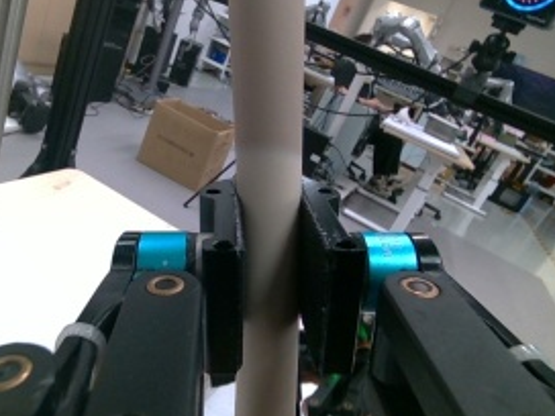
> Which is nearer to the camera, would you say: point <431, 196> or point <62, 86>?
point <62, 86>
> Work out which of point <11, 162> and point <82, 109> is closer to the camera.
point <82, 109>
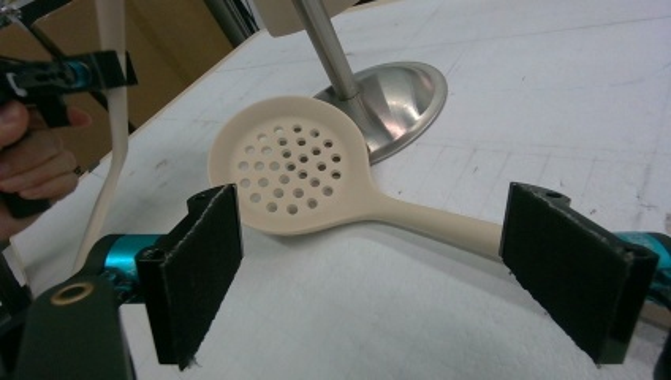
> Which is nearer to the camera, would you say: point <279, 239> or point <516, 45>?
point <279, 239>
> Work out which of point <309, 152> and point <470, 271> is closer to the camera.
point <470, 271>
